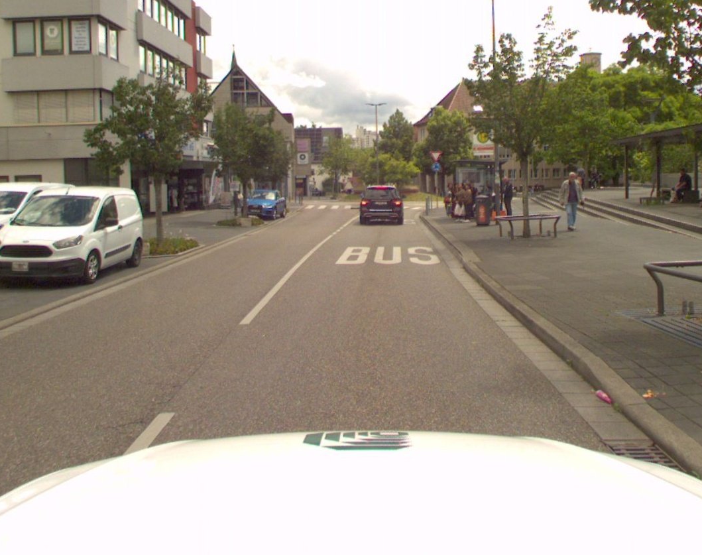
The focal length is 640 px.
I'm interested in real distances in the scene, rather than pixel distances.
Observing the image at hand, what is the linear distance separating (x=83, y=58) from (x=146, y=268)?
21645 mm

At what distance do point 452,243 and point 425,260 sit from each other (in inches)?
84.4

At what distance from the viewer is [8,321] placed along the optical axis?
819cm

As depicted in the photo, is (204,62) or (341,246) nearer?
(341,246)

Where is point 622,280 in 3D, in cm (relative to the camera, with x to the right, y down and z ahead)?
(392, 1, 939)

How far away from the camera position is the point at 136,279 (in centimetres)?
1226

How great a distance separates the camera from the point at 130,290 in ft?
35.4

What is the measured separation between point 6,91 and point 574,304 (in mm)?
31845

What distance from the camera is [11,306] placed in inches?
365

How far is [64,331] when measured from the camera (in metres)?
7.53

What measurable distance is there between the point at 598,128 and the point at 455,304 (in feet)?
113

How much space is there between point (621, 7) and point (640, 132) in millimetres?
20735

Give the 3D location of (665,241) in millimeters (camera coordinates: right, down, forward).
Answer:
(6995, -840, 14354)

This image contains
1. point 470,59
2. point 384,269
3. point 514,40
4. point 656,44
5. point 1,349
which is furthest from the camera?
point 470,59

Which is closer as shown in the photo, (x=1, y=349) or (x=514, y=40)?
(x=1, y=349)

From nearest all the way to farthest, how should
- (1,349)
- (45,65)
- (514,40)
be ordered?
(1,349) < (514,40) < (45,65)

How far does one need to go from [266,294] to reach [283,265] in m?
3.64

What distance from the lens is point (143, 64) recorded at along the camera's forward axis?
3774 centimetres

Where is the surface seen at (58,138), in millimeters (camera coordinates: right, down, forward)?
(-12827, -6028, 27522)

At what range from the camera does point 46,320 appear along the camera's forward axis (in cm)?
838

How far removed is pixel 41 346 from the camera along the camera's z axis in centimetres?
686

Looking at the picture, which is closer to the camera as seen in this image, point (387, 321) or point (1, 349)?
point (1, 349)

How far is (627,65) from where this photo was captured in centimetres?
667
